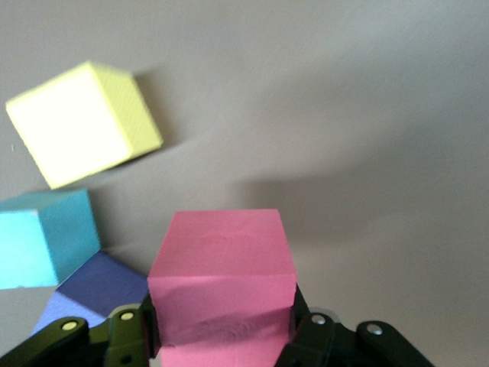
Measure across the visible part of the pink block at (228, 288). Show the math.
Physical span ≈ 5.8 cm
Endpoints: (149, 288), (295, 288)
Apparent span = 295 - 149 = 146 px
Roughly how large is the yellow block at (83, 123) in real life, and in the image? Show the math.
Physical span ≈ 8.5 cm
Endpoints: (29, 150), (141, 95)
Apparent span = √((141 - 29)² + (150 - 95)²) = 125 px
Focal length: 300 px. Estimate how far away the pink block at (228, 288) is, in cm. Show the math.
Depth = focal length · physical span / apparent span = 300 · 5.8 / 146 = 11.9 cm
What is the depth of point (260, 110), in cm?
23.2
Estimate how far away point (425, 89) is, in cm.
22.2
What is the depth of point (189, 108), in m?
0.235
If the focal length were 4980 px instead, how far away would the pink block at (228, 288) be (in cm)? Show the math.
Depth = focal length · physical span / apparent span = 4980 · 5.8 / 146 = 197.8 cm
